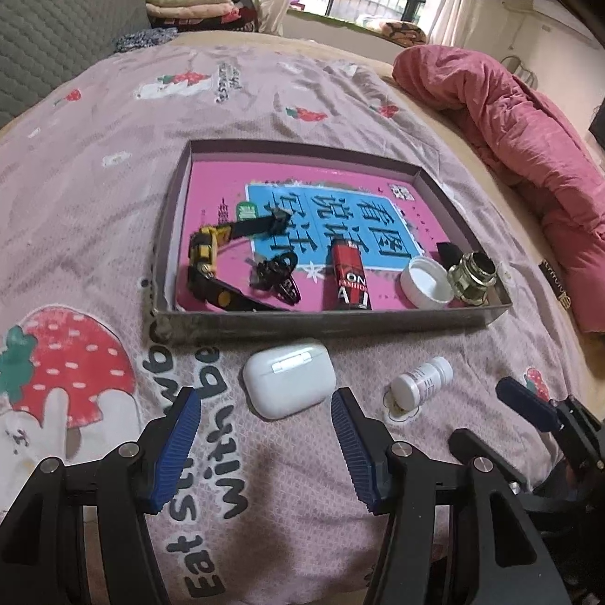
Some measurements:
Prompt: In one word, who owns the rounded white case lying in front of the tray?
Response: Unknown

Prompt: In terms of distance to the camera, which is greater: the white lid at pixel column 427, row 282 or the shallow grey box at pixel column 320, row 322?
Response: The white lid

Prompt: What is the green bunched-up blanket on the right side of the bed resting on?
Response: The blanket is pink, on the bed.

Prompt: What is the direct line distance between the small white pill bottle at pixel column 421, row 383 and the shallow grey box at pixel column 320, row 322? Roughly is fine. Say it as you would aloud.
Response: Nine centimetres

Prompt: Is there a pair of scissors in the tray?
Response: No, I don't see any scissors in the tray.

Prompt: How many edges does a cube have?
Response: A cube has 12 edges.

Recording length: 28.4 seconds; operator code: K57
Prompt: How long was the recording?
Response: The recording was 28.4 seconds long.

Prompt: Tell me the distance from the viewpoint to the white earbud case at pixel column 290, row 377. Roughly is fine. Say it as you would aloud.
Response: Eighteen centimetres

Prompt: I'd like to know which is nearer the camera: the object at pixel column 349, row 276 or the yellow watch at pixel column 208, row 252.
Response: The yellow watch

